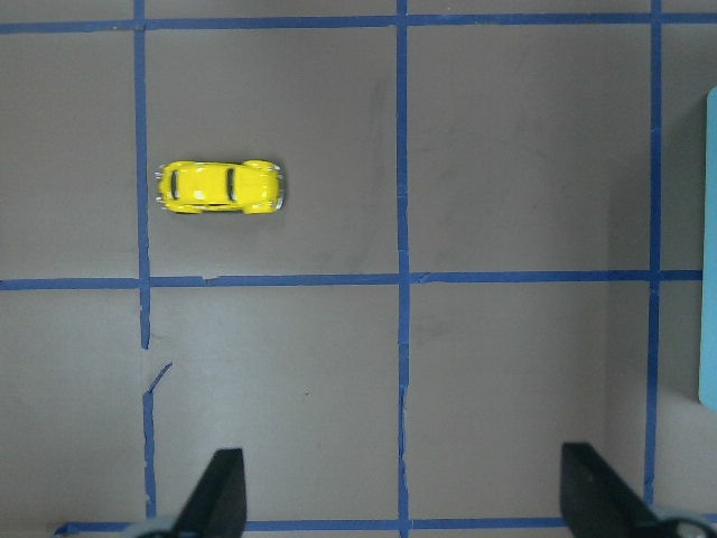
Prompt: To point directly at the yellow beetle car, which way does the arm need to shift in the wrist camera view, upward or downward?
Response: up

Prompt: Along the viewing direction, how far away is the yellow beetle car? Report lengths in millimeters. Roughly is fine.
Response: approximately 467 mm

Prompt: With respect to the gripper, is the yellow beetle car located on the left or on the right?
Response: left

